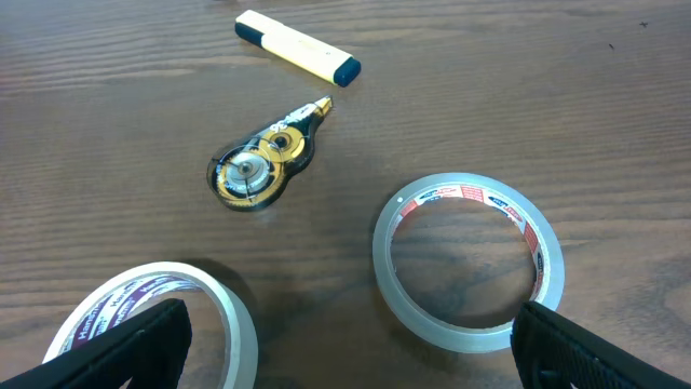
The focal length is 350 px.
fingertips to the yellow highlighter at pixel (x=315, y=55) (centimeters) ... 21.5
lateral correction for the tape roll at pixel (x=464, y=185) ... right
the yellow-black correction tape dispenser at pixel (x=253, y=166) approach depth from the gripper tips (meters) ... 0.130
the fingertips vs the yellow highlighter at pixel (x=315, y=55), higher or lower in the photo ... lower
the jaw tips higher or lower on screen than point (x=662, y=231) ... lower
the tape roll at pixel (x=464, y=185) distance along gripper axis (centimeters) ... 11.1
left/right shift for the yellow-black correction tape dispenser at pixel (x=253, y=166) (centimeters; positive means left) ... 5.7
